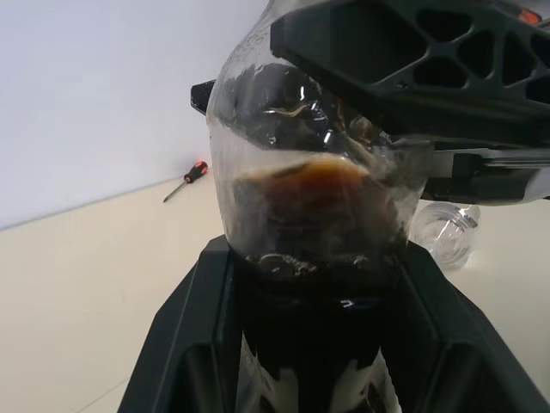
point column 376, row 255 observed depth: 7 centimeters
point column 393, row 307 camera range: 7 centimeters
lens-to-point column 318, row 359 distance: 7 centimeters
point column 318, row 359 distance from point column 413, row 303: 2 centimeters
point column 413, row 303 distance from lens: 6 centimeters
